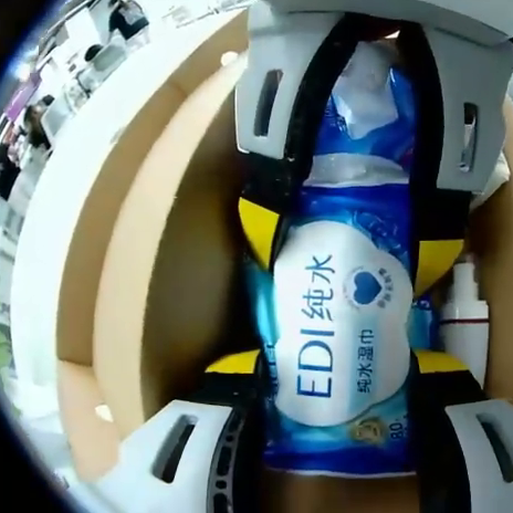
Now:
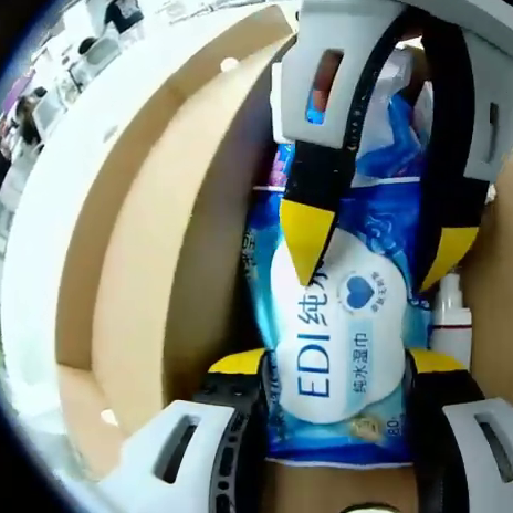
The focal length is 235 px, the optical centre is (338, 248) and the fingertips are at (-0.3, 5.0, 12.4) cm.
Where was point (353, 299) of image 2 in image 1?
[360, 294]
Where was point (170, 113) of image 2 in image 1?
[173, 108]
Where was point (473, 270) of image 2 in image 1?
[490, 258]
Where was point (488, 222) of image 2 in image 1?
[503, 205]
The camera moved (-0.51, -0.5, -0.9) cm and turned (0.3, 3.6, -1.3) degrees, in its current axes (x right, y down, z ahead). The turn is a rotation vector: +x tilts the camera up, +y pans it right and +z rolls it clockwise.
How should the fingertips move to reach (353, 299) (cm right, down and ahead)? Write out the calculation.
In image 1: (360, 294)
Lens distortion: small
Corrected for the turn = (360, 294) rotated by (-0.3, -3.6, 1.3) degrees = (344, 295)
Shift in x = 344 - 353 = -9 px, too small to triangulate
Depth by eye ≈ 12.4 cm
Right of the camera = (x - centre x) × depth / focal length = (353 - 338) × 12.4 / 235 = 0.8 cm
Down from the camera = (y - centre y) × depth / focal length = (299 - 248) × 12.4 / 235 = 2.7 cm
From the fingertips = (right, down, depth) - fingertips = (0.8, 2.7, 12.4) - (-0.3, 5.0, 12.4) = (1.1, -2.3, 0.0) cm
Between the fingers? no
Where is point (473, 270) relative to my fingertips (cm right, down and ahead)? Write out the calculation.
In image 1: (490, 258)
Lens distortion: too large to triangulate
Depth by eye ≈ 14.0 cm
Right of the camera ≈ 9.2 cm
Down from the camera ≈ 1.5 cm
From the fingertips = (right, down, depth) - fingertips = (9.2, 1.5, 14.0) - (-0.3, 5.0, 12.4) = (9.5, -3.5, 1.6) cm
Between the fingers? no
